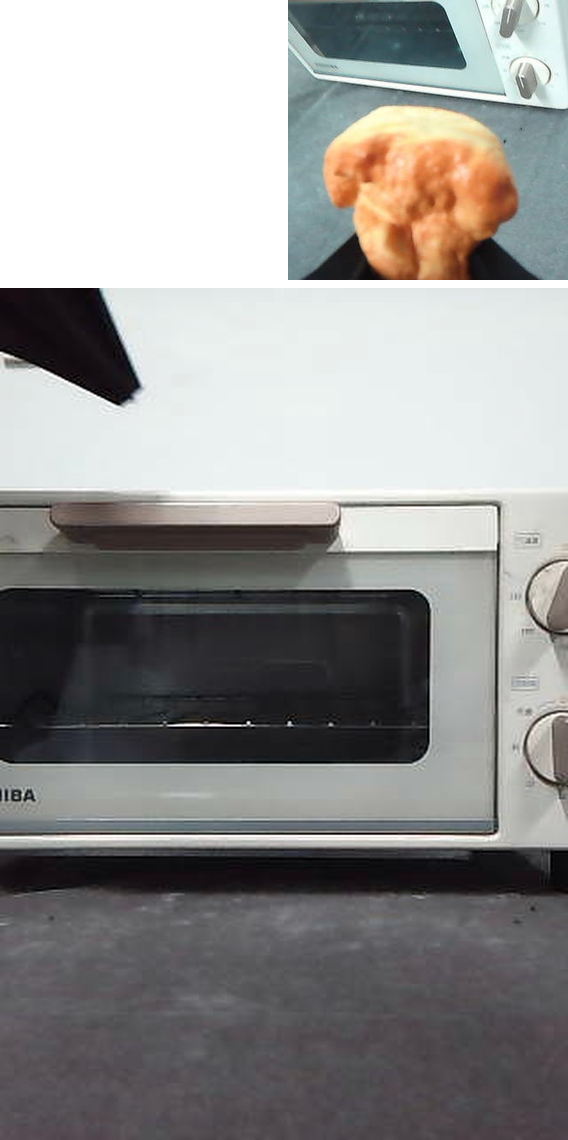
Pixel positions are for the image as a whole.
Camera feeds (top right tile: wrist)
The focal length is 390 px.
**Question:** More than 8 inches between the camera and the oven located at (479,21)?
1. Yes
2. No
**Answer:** 1

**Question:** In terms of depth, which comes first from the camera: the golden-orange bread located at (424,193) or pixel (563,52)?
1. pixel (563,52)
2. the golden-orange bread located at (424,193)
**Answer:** 2

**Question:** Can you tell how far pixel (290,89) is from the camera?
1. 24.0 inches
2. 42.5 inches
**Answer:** 1

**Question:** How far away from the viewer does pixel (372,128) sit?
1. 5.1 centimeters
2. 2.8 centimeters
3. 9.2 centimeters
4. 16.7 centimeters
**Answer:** 3

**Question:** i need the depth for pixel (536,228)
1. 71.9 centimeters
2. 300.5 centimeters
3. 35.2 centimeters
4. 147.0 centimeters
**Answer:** 3

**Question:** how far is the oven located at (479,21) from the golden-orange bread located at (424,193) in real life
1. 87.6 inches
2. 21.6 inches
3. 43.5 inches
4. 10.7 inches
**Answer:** 4

